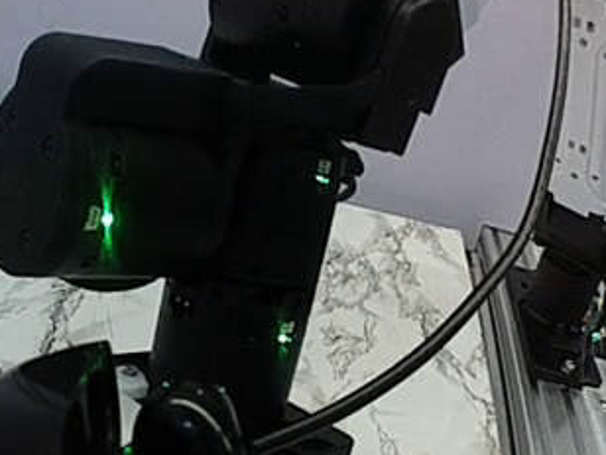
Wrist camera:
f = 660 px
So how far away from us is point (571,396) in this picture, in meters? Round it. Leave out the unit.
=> 0.50
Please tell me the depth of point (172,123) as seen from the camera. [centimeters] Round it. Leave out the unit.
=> 18
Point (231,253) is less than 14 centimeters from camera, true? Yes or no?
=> No
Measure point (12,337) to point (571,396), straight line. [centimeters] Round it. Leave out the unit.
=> 43
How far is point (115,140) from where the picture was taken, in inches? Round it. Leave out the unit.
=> 7
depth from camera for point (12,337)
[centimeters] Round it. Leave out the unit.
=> 42
